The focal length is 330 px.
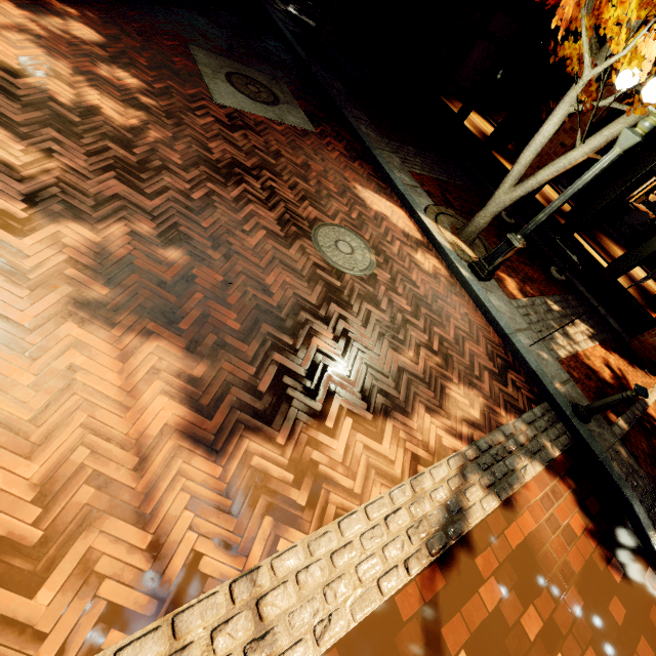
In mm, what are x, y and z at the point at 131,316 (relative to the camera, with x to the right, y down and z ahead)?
(-1638, -98, 2736)

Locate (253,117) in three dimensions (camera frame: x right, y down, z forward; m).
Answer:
(-1.31, -3.72, 5.80)

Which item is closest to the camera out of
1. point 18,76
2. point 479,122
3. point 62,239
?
point 62,239

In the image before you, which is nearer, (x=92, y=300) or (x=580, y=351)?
(x=92, y=300)

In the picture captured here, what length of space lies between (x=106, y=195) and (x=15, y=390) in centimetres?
215

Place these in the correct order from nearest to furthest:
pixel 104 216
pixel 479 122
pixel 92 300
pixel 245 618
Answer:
pixel 245 618, pixel 92 300, pixel 104 216, pixel 479 122

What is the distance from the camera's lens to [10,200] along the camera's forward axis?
2.84 meters

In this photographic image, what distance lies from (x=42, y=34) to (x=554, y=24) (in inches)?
260

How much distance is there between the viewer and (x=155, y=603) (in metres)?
1.85

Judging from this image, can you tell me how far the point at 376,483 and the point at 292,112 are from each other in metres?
7.01

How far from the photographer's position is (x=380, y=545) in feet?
8.47

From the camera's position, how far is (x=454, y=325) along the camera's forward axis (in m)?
4.91

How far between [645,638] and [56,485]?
5337 mm

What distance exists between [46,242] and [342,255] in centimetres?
318

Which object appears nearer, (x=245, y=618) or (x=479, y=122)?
(x=245, y=618)

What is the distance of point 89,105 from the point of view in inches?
158

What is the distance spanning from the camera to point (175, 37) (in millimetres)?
6223

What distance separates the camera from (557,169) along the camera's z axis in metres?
5.25

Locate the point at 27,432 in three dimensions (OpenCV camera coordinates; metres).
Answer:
(-1.85, 0.64, 2.02)

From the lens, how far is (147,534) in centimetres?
200

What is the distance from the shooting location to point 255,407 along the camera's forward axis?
2773 millimetres

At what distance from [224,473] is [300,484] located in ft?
1.96

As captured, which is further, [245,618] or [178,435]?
[178,435]
